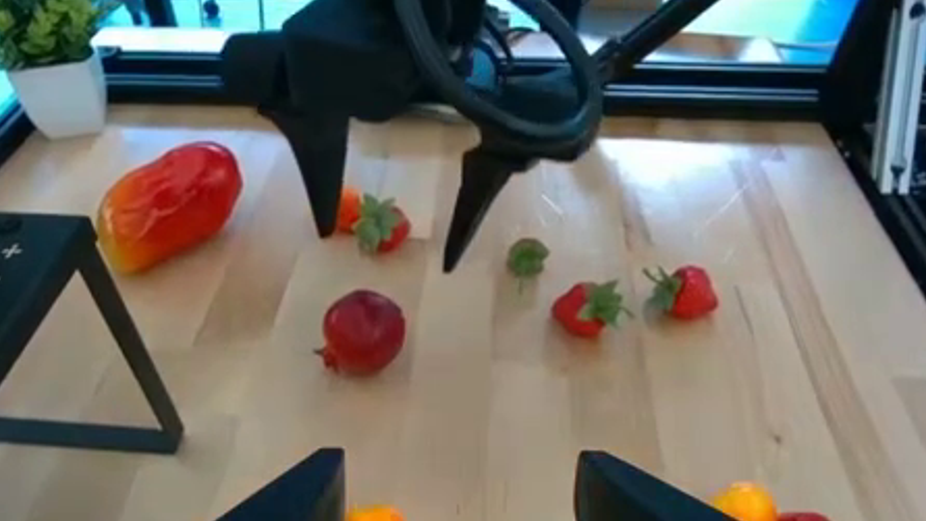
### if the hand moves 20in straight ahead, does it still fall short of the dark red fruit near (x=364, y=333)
No

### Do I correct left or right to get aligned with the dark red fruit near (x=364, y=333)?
In the photo, the dark red fruit near (x=364, y=333) is found to the left of the gripper.

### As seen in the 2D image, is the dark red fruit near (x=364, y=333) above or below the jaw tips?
In the 2D image, the dark red fruit near (x=364, y=333) is above the jaw tips.

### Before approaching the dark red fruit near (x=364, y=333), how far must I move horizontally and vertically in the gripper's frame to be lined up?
The in-plane displacement from the gripper axis to the dark red fruit near (x=364, y=333) amounts to 1.1in to the left and 2.4in down.

